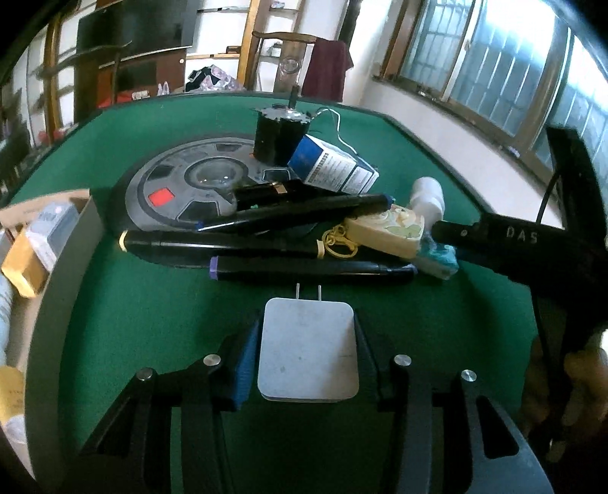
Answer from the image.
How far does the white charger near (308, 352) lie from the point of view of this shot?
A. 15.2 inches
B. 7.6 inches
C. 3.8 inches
C
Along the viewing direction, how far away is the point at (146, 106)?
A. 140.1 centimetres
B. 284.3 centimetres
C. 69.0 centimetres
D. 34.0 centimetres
D
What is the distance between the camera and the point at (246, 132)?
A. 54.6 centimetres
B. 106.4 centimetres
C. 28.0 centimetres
C
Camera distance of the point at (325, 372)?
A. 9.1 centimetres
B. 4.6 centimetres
A
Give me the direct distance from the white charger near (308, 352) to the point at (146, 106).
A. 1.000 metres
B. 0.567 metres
B
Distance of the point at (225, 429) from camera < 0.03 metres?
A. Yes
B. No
B
